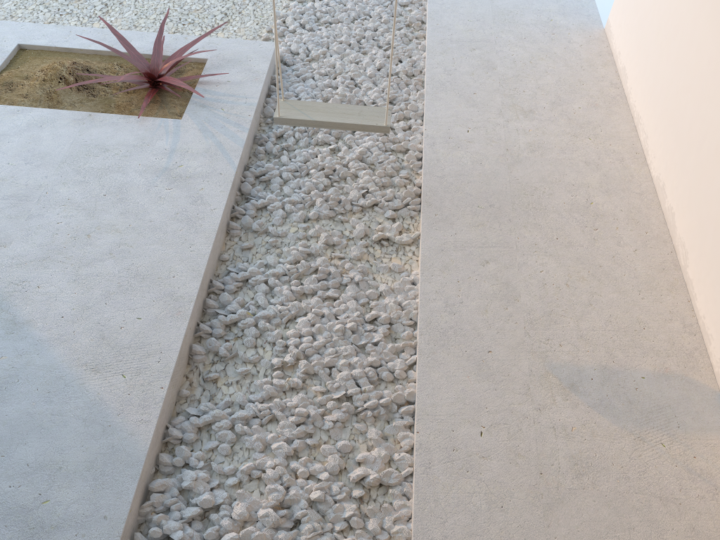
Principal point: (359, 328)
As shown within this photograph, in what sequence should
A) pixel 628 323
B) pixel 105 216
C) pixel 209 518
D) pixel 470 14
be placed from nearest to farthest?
1. pixel 209 518
2. pixel 628 323
3. pixel 105 216
4. pixel 470 14

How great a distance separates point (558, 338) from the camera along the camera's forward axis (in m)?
2.32

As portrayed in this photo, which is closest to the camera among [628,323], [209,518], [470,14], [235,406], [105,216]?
[209,518]

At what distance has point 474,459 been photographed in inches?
79.2

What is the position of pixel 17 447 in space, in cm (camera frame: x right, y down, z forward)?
(-105, 37, 191)

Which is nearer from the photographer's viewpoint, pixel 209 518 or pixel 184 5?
pixel 209 518

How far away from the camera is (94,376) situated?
2.07 m

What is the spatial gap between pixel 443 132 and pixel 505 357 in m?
1.35

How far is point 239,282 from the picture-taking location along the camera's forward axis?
97.8 inches

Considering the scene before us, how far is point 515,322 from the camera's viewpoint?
2363mm

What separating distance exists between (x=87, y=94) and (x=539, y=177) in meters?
2.25

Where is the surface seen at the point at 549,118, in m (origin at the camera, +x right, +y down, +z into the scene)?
(0.97, -1.08, 3.18)

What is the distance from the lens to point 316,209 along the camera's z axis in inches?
108

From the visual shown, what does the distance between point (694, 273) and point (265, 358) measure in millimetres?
1712

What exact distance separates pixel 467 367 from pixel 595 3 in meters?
3.03

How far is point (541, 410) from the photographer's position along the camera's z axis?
6.99ft

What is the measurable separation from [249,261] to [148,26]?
6.72 feet

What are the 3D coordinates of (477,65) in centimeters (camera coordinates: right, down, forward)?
(65, -147, 347)

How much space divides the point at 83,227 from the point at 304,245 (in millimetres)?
889

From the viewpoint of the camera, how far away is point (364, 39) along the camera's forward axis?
3.67 m

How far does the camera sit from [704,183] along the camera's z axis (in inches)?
96.0

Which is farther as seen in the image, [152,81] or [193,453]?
[152,81]
